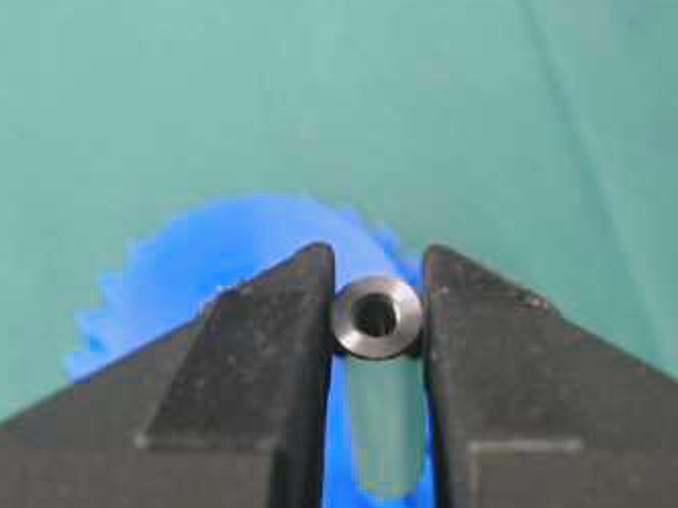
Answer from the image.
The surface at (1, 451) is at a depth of 96 millimeters.
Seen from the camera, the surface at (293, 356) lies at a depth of 116 millimeters.
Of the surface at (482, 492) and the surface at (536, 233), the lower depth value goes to the surface at (482, 492).
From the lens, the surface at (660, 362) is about 291 millimeters away.
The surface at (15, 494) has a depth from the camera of 89 millimeters.
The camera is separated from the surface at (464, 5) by 348 millimeters.
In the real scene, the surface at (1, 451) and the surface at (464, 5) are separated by 271 millimeters, point to point.
